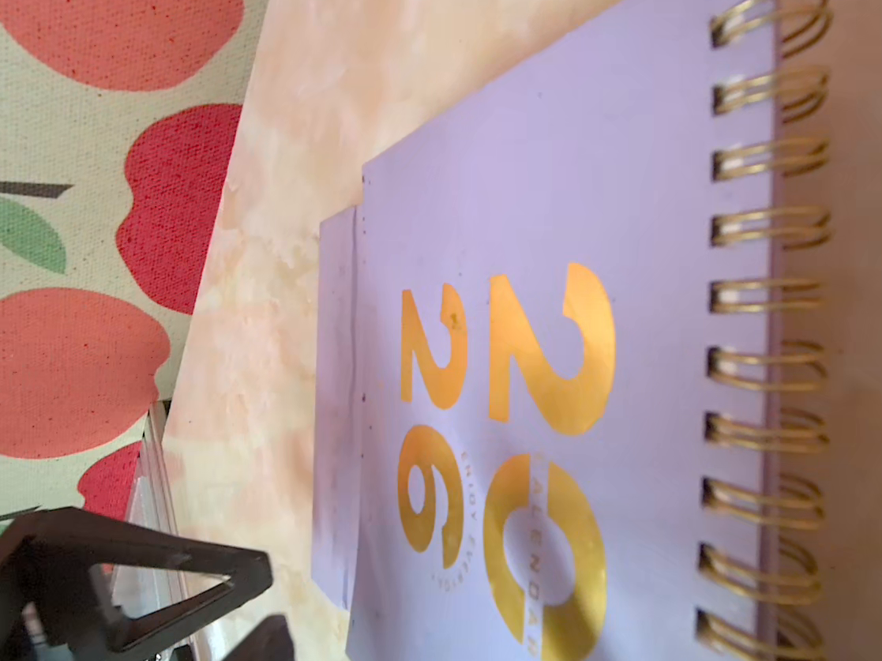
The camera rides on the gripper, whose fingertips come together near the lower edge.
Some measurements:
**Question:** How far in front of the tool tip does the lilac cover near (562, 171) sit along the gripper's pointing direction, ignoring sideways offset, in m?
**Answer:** About 0.040 m.

